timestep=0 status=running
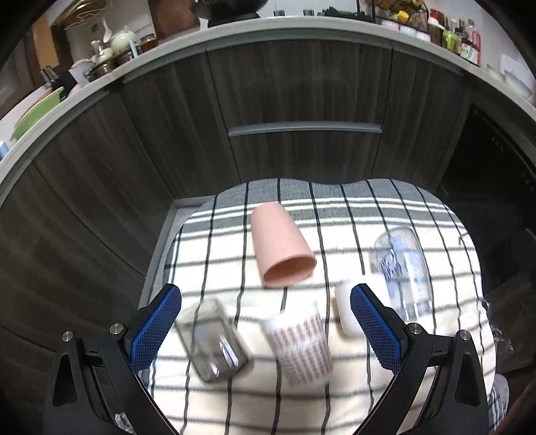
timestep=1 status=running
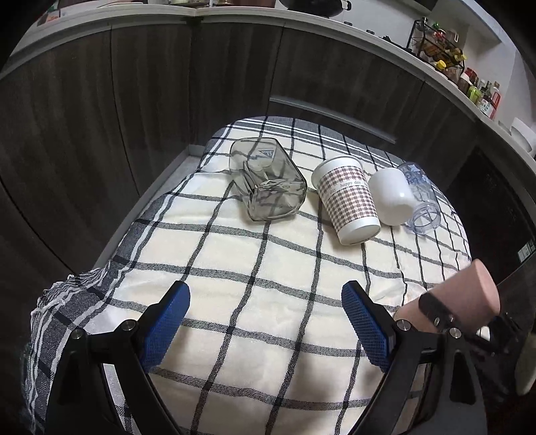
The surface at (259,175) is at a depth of 19.8 cm.
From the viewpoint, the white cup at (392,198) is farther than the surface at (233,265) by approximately 4.1 cm.
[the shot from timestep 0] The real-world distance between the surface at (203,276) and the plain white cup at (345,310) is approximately 20.9 cm.
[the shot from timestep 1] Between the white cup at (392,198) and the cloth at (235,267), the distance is 21.4 cm.
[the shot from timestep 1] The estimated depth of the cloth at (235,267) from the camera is 19.0 cm.
